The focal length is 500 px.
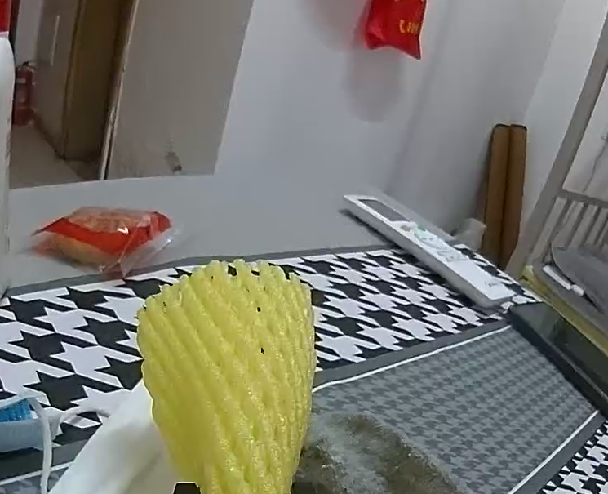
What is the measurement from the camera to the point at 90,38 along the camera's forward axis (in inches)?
91.80

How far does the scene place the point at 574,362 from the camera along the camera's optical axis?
14.18 inches

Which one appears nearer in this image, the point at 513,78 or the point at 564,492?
the point at 564,492

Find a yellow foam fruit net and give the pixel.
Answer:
(231,388)

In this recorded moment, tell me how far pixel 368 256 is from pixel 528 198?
218.1 cm

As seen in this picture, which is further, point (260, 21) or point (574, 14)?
point (574, 14)

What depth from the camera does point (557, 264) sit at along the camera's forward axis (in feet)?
4.85

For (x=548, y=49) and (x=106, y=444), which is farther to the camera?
(x=548, y=49)

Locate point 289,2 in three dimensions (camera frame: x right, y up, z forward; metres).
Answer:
(-0.020, 0.680, 1.274)

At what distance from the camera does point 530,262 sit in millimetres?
1449

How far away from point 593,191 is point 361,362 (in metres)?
2.23

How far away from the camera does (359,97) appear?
62.71 inches

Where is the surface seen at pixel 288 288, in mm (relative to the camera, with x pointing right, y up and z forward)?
(-5, -13, 159)

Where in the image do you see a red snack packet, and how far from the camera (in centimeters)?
[104, 237], 29.5 centimeters

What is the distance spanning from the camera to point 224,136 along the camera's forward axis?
53.96 inches

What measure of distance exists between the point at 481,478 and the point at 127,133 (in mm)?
1905

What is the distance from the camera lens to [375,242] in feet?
1.53

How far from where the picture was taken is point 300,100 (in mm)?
1460

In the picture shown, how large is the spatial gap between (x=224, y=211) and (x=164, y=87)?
135.2 cm
